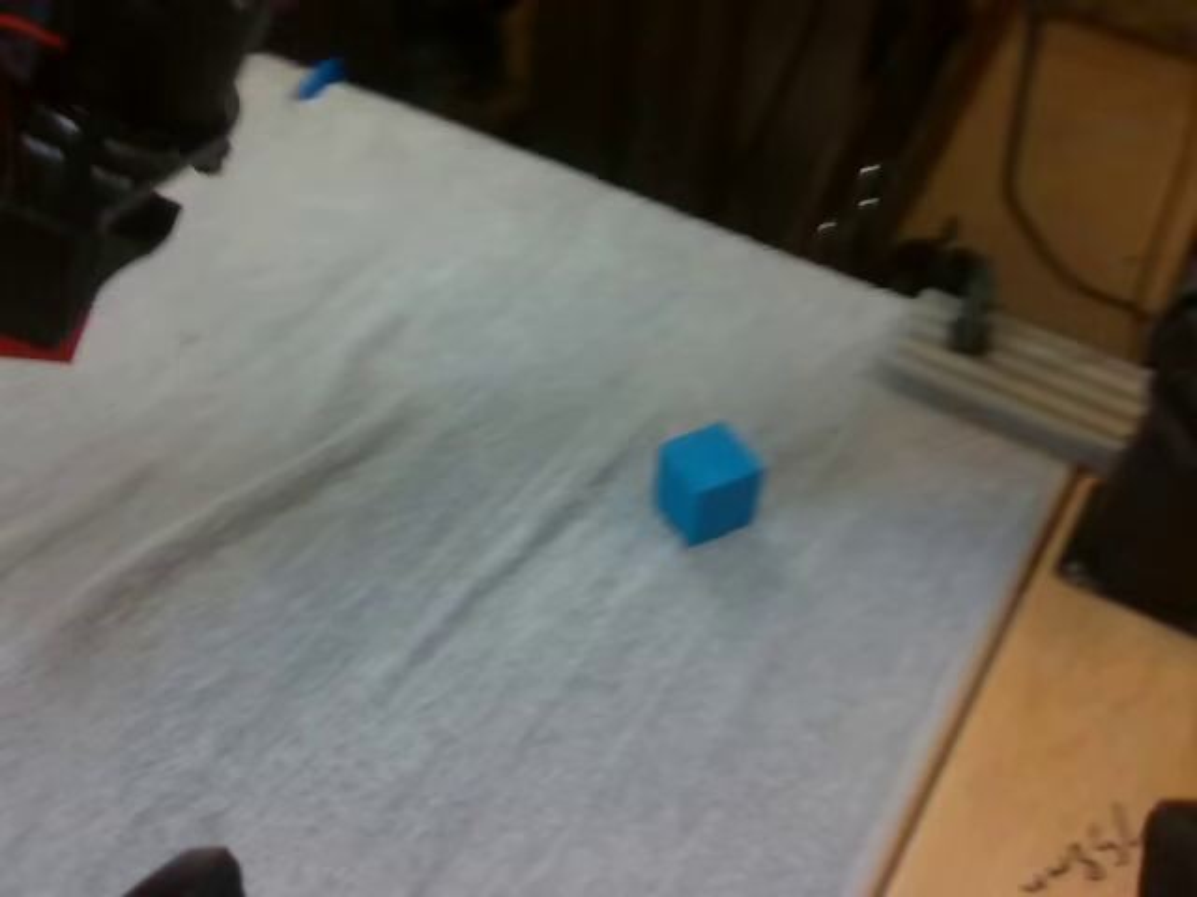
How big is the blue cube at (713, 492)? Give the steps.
Physical size: about 5.5 cm
Endpoints: (692, 432), (727, 531)
Size in pixels = sqrt((727 - 692)^2 + (531 - 432)^2) = 105 px
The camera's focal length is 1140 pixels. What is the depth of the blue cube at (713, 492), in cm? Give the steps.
Distance = focal length * physical size / size in pixels = 1140 * 5.5 / 105 = 59.7 cm
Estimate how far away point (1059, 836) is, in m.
0.489
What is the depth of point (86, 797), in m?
0.477
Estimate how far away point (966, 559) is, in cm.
60.0
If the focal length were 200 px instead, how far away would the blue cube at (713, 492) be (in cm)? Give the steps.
Distance = focal length * physical size / size in pixels = 200 * 5.5 / 105 = 10.5 cm
